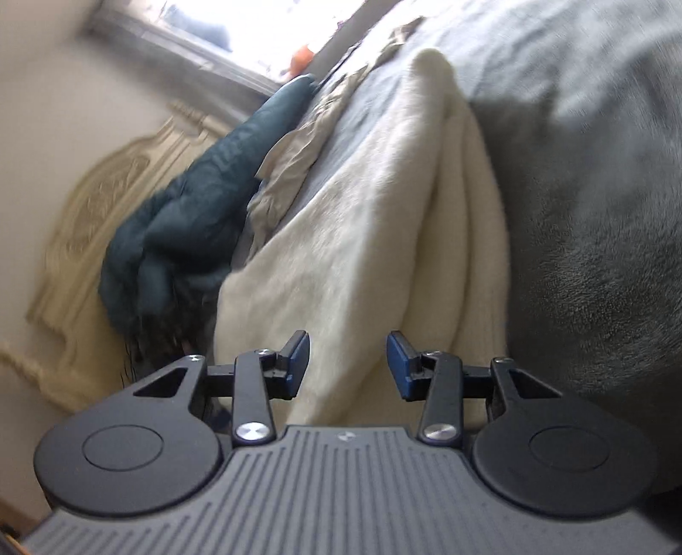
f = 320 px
[INFO] lens-to-pixel (613, 302) distance: 9.6cm.
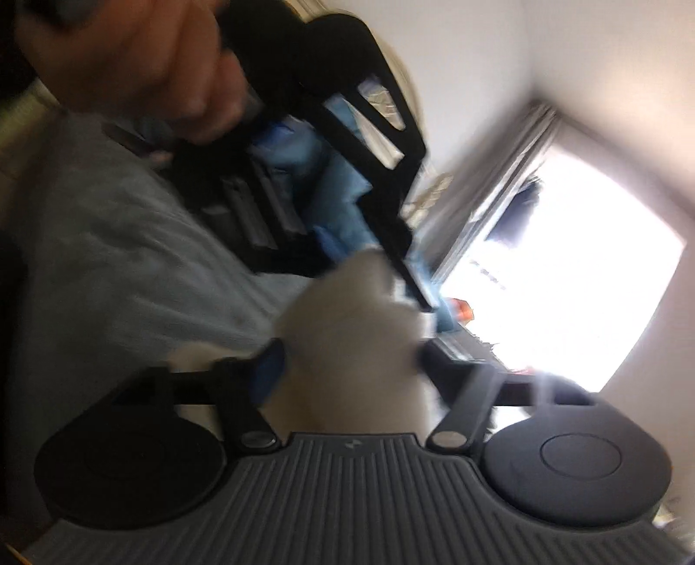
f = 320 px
[INFO] lens-to-pixel (384, 247) distance: 14.8cm.
